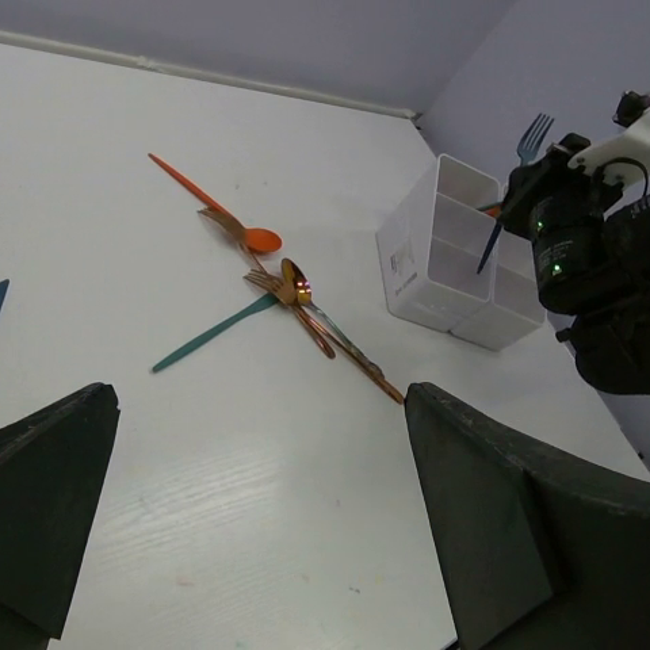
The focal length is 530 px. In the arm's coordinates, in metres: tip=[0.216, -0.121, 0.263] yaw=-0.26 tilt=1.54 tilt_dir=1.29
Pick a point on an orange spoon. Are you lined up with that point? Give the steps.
Orange spoon: pixel (260, 240)
Going straight down, the gripper lands at: (88, 577)
Gap right in the picture ≈ 0.104 m
Gap up in the picture ≈ 0.339 m
Picture right, in the arm's axes = (cos(yaw), sin(yaw)) = (cos(-0.26), sin(-0.26)) = (0.966, -0.257)
Picture up, in the arm's axes = (-sin(yaw), cos(yaw)) = (0.257, 0.966)
Move = gap right × picture right + gap up × picture up = 0.104 × (0.966, -0.257) + 0.339 × (0.257, 0.966) = (0.188, 0.301) m
New position = tip + move = (0.216, -0.121) + (0.188, 0.301) = (0.404, 0.180) m
Length of the move = √(0.188² + 0.301²) = 0.355 m
Lined up (within 0.02 m)? 0.355 ≥ 0.02, so no
